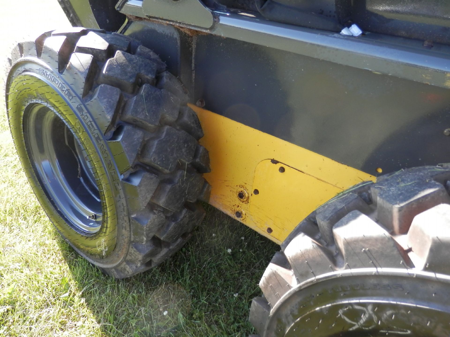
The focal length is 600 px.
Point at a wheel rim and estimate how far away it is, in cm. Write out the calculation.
Position in the image: (63, 169)
Edge pixels: (32, 104), (94, 233)
Size in pixels = √((94 − 32)² + (233 − 104)²) = 143 px
Physical size ≈ 45.1 cm
Depth = focal length × physical size ÷ size in pixels = 600 × 45.1 ÷ 143 = 189.2 cm
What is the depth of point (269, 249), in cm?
188.8
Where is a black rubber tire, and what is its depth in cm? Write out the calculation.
Position in the image: (117, 141)
Edge pixels: (61, 31), (173, 252)
Size in pixels = √((173 − 61)² + (252 − 31)²) = 248 px
Physical size ≈ 63.4 cm
Depth = focal length × physical size ÷ size in pixels = 600 × 63.4 ÷ 248 = 153.4 cm
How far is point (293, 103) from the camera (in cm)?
143.9
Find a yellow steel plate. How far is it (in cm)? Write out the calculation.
Position in the image: (260, 173)
Edge pixels: (200, 142), (327, 199)
Size in pixels = √((327 − 200)² + (199 − 142)²) = 139 px
Physical size ≈ 37.1 cm
Depth = focal length × physical size ÷ size in pixels = 600 × 37.1 ÷ 139 = 160.1 cm
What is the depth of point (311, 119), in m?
1.43
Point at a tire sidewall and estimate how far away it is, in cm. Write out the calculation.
Position in the image: (94, 140)
Edge pixels: (25, 57), (117, 262)
Size in pixels = √((117 − 25)² + (262 − 57)²) = 225 px
Physical size ≈ 60.0 cm
Depth = focal length × physical size ÷ size in pixels = 600 × 60.0 ÷ 225 = 160.0 cm
